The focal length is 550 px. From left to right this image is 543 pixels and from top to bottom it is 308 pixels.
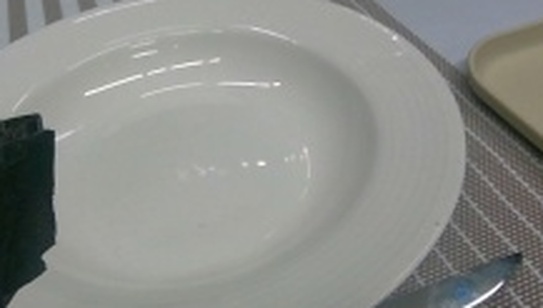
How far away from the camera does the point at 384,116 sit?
216mm

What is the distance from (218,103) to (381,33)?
0.082 meters

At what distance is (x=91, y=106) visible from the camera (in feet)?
0.825

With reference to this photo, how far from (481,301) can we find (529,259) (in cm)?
2.7

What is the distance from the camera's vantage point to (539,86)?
0.862 feet

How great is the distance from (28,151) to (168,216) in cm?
13.6

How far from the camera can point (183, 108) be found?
25.6 centimetres

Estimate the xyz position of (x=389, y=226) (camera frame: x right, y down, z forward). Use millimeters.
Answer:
(37, 22, 172)

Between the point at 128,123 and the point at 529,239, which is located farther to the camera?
the point at 128,123

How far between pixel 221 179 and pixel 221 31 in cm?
8.7

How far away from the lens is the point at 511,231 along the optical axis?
0.206 metres

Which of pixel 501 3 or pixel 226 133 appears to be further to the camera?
pixel 501 3

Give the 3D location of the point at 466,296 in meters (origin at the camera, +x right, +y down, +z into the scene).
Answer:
(0.066, 0.048, 0.187)

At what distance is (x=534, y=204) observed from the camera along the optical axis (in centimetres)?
21.4

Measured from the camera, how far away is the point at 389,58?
9.31 inches

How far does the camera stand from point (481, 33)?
0.306m

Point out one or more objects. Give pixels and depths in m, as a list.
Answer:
- white deep plate (201, 166): 0.230 m
- knife (436, 306): 0.185 m
